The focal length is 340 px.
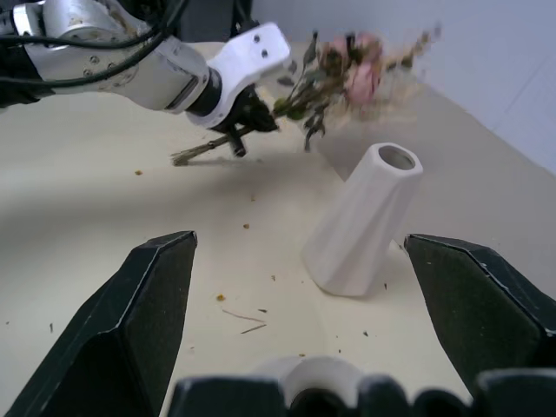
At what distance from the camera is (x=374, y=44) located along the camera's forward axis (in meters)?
0.36

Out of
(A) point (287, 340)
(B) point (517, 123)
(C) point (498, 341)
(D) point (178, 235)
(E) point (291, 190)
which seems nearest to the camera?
(C) point (498, 341)

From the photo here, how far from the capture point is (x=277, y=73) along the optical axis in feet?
1.12

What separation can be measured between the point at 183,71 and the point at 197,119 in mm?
69

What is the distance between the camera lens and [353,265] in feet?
1.02

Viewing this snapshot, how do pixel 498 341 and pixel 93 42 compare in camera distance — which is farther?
pixel 93 42

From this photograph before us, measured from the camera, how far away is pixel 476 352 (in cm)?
7.3

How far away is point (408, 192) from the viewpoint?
0.27 m

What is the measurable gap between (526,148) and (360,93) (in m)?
0.40

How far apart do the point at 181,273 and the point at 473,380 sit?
0.237ft

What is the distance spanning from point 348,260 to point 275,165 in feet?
0.67

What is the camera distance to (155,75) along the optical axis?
0.900ft

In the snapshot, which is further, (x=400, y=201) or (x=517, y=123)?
(x=517, y=123)

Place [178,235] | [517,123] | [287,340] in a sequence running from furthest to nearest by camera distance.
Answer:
[517,123] > [287,340] > [178,235]

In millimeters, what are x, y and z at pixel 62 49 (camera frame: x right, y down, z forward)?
(-142, -106, 227)

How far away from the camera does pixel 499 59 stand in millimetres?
605

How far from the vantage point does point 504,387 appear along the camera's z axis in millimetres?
48

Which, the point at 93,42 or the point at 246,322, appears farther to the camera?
the point at 246,322

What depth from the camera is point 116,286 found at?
0.07 m

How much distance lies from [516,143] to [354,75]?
1.355ft

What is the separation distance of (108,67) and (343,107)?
253 millimetres

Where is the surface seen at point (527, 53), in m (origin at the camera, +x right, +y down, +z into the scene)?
(0.421, -0.257, 0.567)

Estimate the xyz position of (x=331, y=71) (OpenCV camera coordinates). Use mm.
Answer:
(61, -147, 370)
